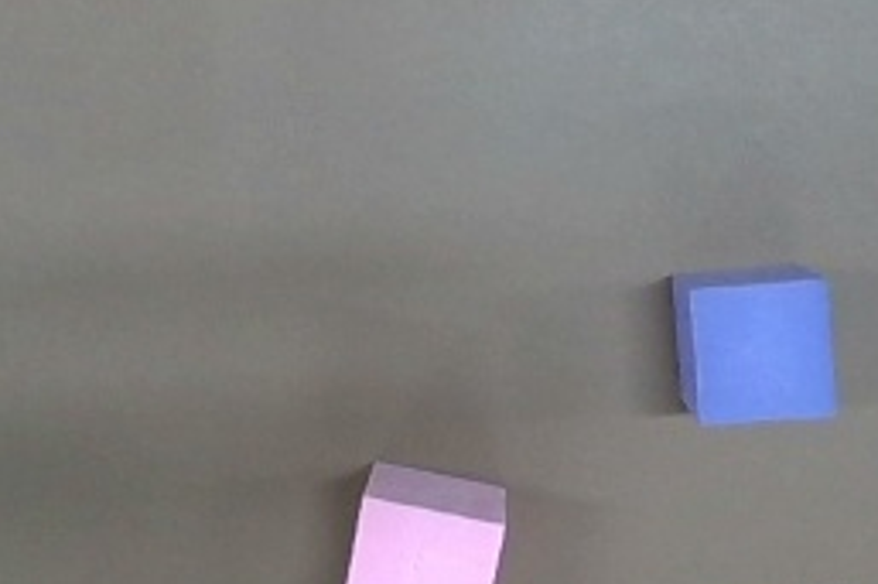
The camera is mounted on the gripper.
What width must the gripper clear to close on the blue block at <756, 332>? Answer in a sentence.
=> The estimated width of the blue block at <756, 332> is 7 centimeters.
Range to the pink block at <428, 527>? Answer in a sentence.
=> In camera coordinates, the pink block at <428, 527> has a depth of 57 centimeters.
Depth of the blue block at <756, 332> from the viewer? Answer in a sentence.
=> From the lens, the blue block at <756, 332> is about 56 centimeters away.
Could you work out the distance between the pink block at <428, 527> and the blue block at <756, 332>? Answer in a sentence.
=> Measured point to point, the pink block at <428, 527> and the blue block at <756, 332> are 16 centimeters apart.
